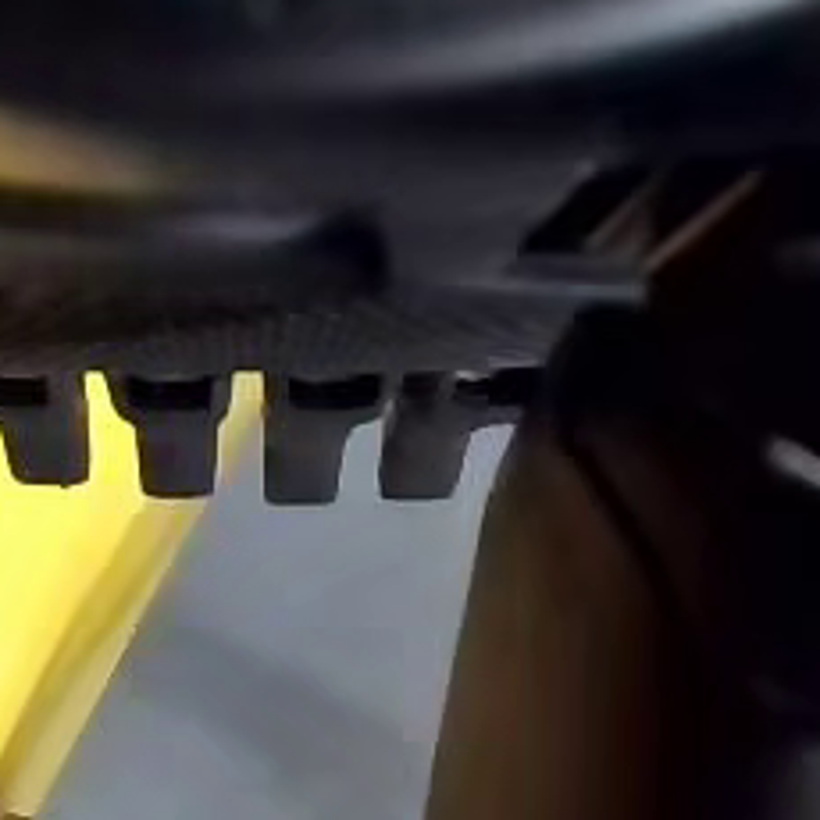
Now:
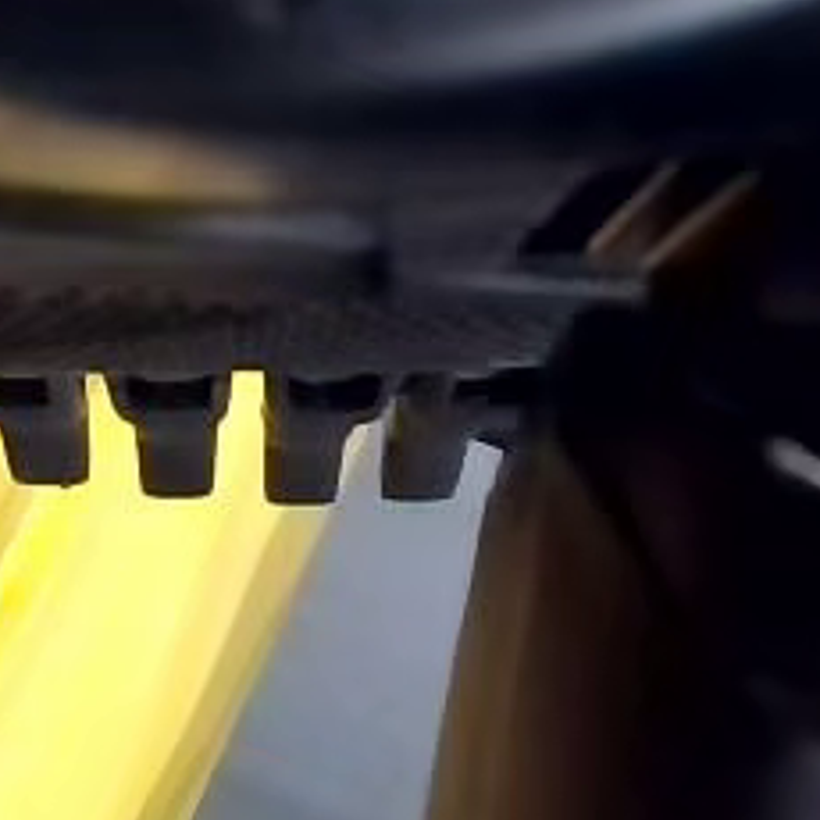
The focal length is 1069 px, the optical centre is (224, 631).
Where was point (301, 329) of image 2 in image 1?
on the gripper
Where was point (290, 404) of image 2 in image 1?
on the gripper
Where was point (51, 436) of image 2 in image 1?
on the gripper
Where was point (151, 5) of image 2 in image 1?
on the gripper
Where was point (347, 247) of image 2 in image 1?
on the gripper
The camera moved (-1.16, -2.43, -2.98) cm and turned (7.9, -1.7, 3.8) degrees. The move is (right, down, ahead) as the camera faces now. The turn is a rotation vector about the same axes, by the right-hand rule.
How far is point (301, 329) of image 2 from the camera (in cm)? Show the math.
In image 1: it moves with the camera, so can't triangulate
Depth ≈ 6.9 cm
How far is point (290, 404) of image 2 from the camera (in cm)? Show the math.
In image 1: it moves with the camera, so can't triangulate
Depth ≈ 12.3 cm
